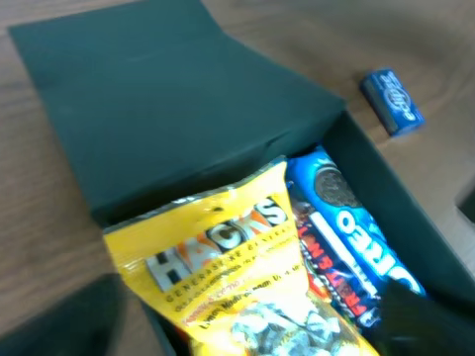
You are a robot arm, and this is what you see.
Rotate the picture 270 degrees clockwise. Does the yellow packet at (225, 267) end up above or below the small blue packet at (393, 99)? below
Which way, leftward or rightward in the camera's view, must the small blue packet at (393, 99) be slid to knock into the yellow packet at (225, 267)? leftward
